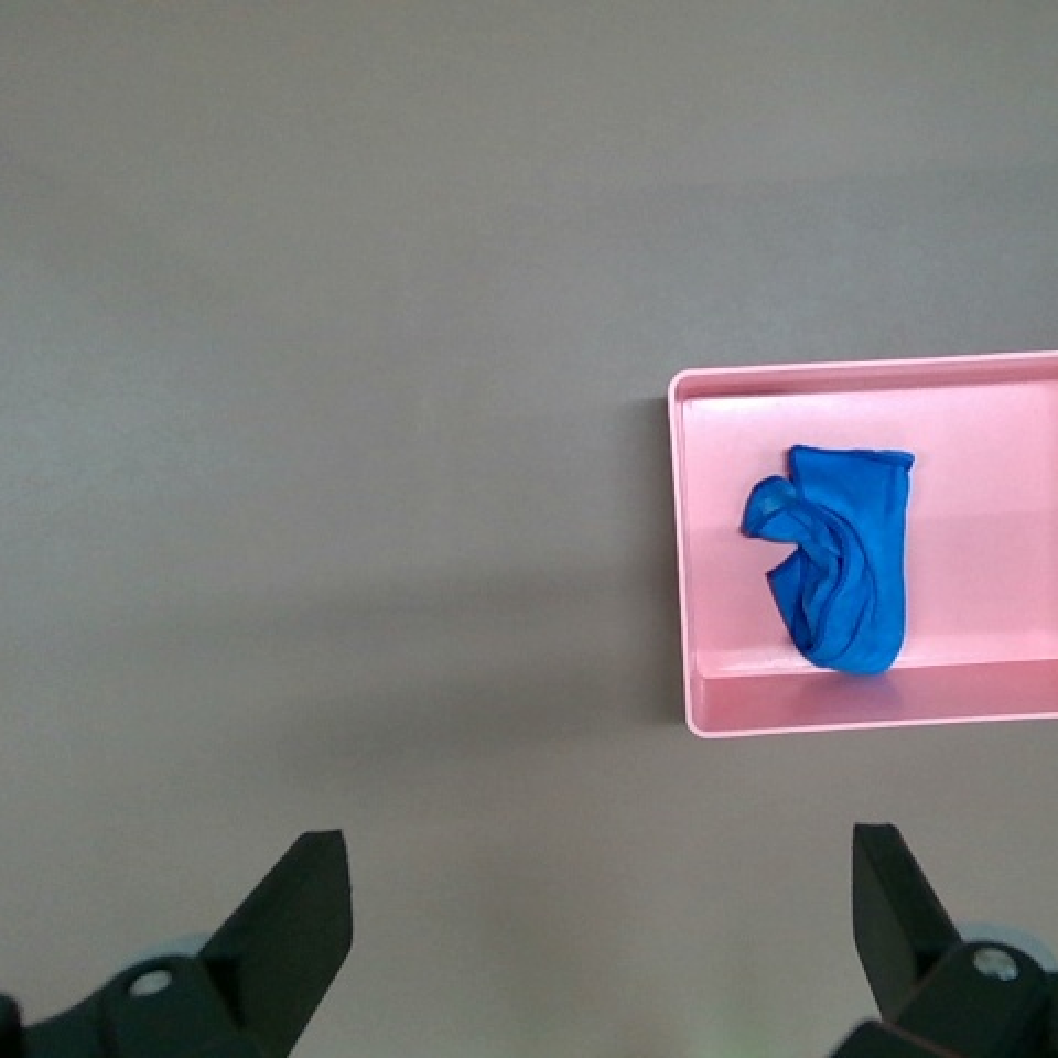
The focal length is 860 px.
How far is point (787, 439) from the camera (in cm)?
64.0
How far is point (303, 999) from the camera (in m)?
0.132
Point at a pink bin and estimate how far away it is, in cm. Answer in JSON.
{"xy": [1041, 474], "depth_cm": 63.8}
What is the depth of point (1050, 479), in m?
0.639
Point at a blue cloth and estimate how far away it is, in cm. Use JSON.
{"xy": [840, 501], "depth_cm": 60.7}
